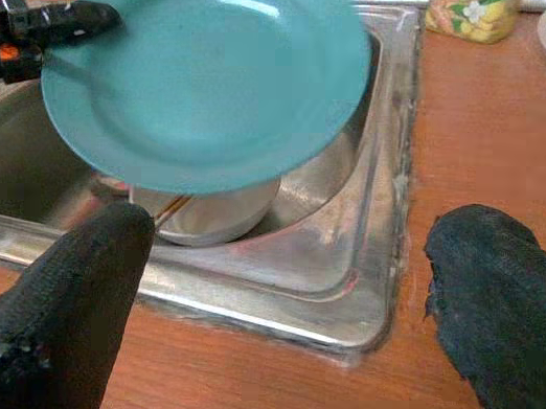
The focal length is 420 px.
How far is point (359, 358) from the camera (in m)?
0.167
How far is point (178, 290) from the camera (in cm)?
19.7
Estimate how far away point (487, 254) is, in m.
0.078
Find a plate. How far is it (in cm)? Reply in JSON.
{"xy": [200, 63], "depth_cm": 31.0}
